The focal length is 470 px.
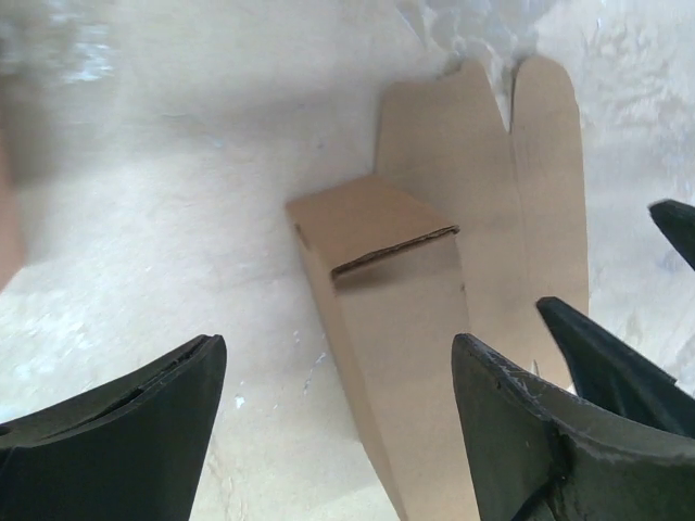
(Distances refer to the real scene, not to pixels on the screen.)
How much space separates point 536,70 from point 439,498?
0.781 feet

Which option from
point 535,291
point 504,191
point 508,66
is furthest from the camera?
point 535,291

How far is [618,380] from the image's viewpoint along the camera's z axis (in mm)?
169

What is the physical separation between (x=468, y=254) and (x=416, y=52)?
0.12 meters

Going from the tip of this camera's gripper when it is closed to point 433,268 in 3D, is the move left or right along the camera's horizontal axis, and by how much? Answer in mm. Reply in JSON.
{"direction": "right", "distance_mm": 36}

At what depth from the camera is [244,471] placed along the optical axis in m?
0.30

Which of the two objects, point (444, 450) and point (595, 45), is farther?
point (595, 45)

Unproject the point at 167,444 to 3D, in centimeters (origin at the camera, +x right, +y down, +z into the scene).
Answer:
(-4.0, 4.1, 10.3)

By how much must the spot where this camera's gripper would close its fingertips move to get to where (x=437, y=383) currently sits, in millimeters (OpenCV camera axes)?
(42, 26, 49)

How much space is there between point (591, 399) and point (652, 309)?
23.6 centimetres

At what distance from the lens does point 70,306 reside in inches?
9.05

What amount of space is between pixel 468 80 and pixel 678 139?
0.582 ft

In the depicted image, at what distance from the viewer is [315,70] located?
227mm

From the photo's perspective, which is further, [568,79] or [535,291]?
[535,291]

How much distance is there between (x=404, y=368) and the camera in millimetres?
188

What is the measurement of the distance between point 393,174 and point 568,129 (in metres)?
0.12

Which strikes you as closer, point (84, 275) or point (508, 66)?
point (84, 275)

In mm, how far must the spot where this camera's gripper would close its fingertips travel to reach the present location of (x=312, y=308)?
126

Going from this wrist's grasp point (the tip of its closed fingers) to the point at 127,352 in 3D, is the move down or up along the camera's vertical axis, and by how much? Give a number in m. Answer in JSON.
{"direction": "down", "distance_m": 0.022}

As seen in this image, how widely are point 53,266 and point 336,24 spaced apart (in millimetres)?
176

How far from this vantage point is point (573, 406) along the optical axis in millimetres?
85

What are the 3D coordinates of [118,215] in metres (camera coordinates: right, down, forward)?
(-0.108, -0.021, 0.223)

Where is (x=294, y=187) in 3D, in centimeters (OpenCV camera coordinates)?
(-2.7, -3.8, 24.4)

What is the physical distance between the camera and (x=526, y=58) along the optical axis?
260mm

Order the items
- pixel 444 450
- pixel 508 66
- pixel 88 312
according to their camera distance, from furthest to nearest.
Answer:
pixel 508 66, pixel 88 312, pixel 444 450

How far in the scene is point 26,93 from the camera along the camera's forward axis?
196 millimetres

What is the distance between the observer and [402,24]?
233mm
